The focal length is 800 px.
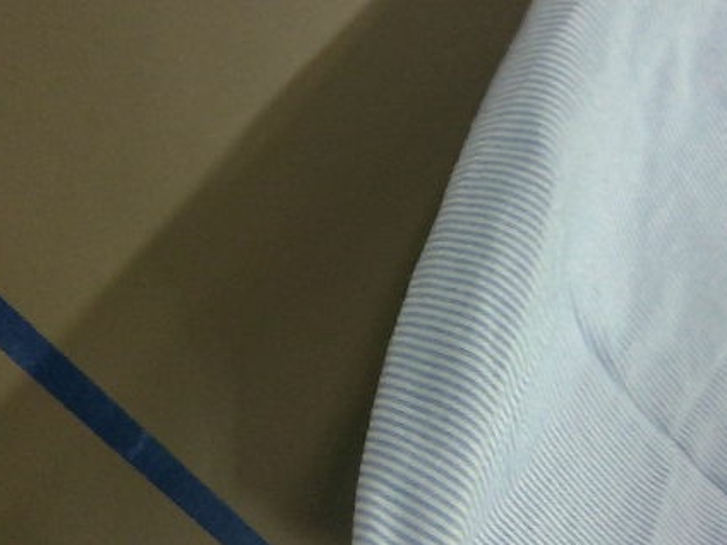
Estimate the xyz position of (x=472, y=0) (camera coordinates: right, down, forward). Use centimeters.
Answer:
(3.5, -8.8, 26.0)

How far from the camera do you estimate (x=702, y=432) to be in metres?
0.330

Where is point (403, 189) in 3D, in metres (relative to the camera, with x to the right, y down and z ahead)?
(0.013, -0.027, 0.258)

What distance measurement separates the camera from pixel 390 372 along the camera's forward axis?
0.215m

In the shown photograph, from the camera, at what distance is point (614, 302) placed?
0.951ft

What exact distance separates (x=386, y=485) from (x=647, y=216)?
0.511 ft

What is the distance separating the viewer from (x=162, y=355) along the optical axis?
226 mm

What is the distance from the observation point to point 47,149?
0.668 ft

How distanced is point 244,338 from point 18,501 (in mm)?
76

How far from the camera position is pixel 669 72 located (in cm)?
29.0

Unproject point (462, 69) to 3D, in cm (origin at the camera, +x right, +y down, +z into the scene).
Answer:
(3.2, -6.6, 26.2)

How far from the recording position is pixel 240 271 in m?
0.235

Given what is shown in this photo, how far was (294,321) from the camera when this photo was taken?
0.806ft

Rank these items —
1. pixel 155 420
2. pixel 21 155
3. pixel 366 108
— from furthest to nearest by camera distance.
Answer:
pixel 366 108 → pixel 155 420 → pixel 21 155

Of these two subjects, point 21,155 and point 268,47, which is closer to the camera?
point 21,155

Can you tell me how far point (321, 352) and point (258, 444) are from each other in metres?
0.035

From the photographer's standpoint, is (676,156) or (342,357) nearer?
(342,357)

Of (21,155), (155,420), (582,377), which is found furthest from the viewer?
(582,377)

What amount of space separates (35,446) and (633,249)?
0.208 metres

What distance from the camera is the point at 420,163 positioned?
0.259m

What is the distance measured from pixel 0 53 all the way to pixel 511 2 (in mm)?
162

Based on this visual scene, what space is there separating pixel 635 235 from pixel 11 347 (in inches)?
8.28
